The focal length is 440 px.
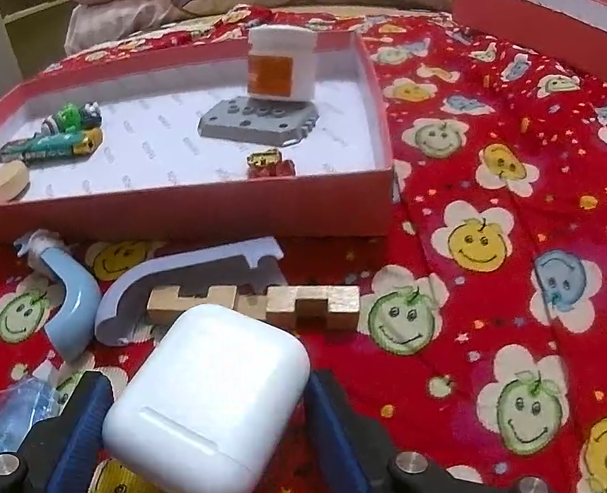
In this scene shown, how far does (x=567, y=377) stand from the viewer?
12.7 cm

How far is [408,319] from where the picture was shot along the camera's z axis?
0.153m

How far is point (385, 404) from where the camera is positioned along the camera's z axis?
0.131 meters

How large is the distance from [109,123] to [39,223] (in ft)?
0.417

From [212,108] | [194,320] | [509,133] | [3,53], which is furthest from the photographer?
[3,53]

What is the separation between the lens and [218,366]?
106mm

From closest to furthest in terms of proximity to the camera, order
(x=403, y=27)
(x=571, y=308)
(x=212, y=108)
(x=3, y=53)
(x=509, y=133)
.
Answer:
(x=571, y=308) → (x=509, y=133) → (x=212, y=108) → (x=403, y=27) → (x=3, y=53)

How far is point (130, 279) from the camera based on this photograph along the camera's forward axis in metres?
0.151

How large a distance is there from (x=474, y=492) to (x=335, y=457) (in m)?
0.033

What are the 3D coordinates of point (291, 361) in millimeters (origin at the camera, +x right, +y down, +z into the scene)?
(-3, 30, 111)

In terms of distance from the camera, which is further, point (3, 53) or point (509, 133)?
point (3, 53)

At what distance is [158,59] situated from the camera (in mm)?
291

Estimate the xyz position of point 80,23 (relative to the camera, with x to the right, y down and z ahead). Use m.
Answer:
(-0.450, -0.491, 0.757)

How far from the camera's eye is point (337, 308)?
0.147 m

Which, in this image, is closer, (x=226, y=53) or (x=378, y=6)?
(x=226, y=53)

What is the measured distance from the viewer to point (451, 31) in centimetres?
44.6

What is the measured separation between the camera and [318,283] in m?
0.167

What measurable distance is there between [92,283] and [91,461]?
84mm

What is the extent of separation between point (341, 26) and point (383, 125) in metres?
0.358

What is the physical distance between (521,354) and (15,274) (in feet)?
0.735

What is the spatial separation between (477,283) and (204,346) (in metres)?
0.108

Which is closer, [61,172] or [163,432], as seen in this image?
[163,432]

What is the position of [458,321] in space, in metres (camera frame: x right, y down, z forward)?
(0.057, 0.026, 0.150)
